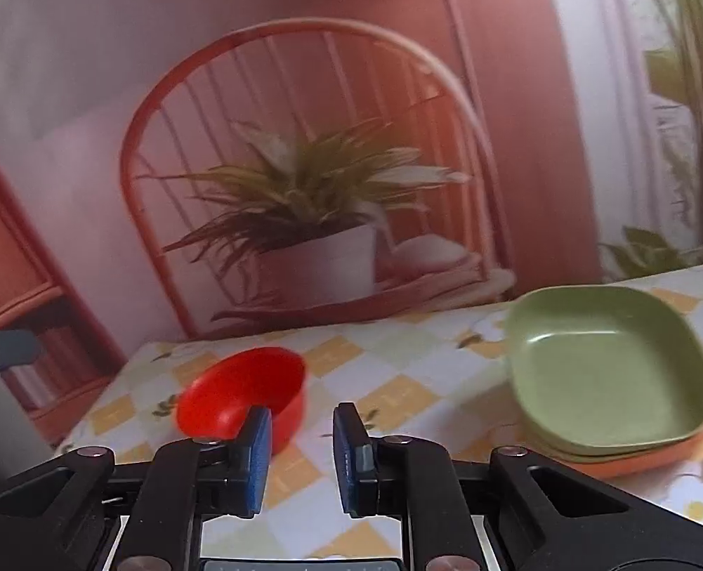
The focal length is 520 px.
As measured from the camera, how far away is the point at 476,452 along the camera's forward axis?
0.353 metres

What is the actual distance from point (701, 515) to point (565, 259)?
40.0 centimetres

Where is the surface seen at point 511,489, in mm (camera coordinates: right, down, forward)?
(27, 33, 79)

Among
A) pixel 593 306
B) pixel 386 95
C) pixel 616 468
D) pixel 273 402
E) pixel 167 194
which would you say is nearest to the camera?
pixel 616 468

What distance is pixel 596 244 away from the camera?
58.3cm

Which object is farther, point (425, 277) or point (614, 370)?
point (425, 277)

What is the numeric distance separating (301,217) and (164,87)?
0.699 ft

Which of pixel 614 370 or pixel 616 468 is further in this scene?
pixel 614 370

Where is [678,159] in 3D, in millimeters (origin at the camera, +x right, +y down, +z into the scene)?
(387, -146, 517)

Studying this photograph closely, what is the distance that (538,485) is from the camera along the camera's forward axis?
0.078 m

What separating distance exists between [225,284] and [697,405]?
538mm

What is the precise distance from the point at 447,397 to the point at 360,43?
34.3cm

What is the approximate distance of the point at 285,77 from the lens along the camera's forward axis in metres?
0.502

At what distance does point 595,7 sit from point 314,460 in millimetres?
517

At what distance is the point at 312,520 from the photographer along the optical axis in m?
0.343

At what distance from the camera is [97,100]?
0.501m

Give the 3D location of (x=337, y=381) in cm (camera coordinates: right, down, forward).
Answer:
(-1.2, 8.8, 47.9)

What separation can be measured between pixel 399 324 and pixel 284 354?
138 millimetres

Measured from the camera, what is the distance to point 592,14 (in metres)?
0.455

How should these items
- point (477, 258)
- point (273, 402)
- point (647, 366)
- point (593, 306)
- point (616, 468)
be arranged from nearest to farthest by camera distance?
point (616, 468), point (647, 366), point (593, 306), point (273, 402), point (477, 258)

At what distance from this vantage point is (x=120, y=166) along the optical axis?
0.546 metres

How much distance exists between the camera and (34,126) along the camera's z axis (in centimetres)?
51.1

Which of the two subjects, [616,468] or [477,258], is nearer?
[616,468]
